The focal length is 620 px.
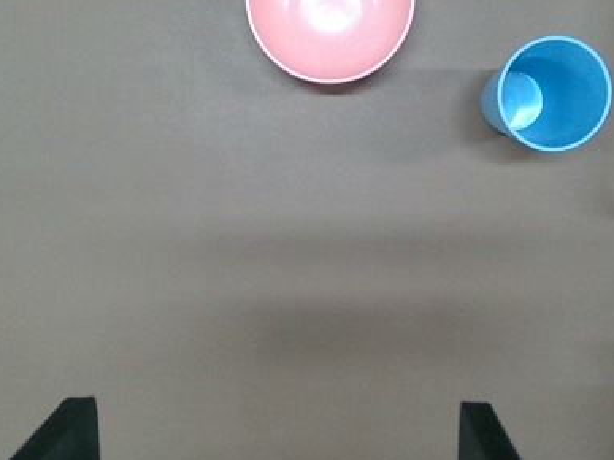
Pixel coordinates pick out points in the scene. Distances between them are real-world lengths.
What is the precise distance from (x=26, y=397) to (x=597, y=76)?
575 mm

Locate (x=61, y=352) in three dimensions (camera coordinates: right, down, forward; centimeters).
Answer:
(-23.1, 11.5, 59.0)

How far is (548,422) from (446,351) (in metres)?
0.121

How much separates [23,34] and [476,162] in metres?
0.424

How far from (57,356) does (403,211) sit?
0.351 meters

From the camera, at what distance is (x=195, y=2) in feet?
1.756

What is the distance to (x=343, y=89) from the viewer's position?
1.781 feet

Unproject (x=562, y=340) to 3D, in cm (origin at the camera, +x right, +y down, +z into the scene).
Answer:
(23.9, 10.3, 57.3)

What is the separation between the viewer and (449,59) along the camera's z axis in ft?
1.757

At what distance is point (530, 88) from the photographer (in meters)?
0.533

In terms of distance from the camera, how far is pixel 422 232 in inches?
22.08

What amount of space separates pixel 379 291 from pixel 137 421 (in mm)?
262

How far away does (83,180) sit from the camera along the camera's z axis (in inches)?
22.18

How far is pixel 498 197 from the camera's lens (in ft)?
1.816

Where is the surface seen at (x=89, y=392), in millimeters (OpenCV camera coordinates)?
(-205, 153, 595)

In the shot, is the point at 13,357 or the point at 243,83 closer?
the point at 243,83

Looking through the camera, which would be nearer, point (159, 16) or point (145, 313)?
point (159, 16)

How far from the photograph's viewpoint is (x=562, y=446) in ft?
1.932

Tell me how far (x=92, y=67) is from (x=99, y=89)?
20 mm

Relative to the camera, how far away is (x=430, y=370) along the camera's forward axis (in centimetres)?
58.1
